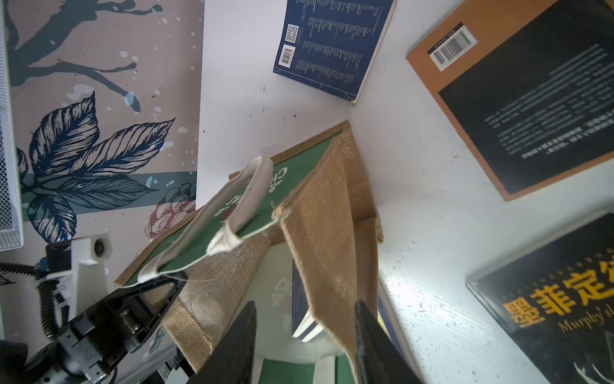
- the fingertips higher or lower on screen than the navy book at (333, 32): lower
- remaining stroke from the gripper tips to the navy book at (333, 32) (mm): 351
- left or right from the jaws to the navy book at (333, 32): right
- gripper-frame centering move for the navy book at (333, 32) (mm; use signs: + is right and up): [43, 144]
